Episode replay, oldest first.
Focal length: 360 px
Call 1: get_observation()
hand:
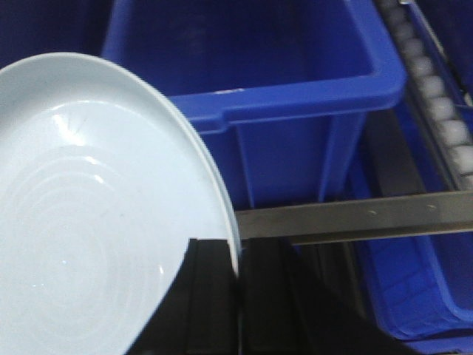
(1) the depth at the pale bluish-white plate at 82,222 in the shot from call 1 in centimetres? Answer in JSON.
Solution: {"result_cm": 14.6}
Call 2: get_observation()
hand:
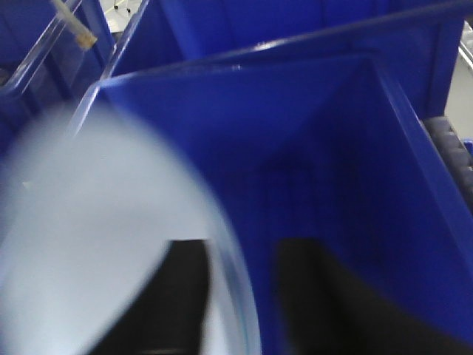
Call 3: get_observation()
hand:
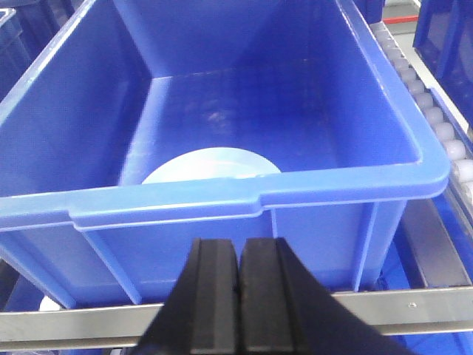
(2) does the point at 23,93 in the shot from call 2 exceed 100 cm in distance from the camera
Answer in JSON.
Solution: {"result": false}
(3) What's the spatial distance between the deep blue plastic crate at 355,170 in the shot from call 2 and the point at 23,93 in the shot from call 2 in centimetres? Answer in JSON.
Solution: {"result_cm": 47.8}
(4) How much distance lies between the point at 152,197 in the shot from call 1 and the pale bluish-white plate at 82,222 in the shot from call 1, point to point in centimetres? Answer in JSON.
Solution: {"result_cm": 3.4}
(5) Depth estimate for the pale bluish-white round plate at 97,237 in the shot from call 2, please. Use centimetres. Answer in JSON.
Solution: {"result_cm": 19.9}
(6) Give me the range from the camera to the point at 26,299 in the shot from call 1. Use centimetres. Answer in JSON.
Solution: {"result_cm": 15.3}
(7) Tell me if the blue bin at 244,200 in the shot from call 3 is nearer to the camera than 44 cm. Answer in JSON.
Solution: {"result": true}
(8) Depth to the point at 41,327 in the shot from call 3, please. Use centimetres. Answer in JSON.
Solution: {"result_cm": 36.6}
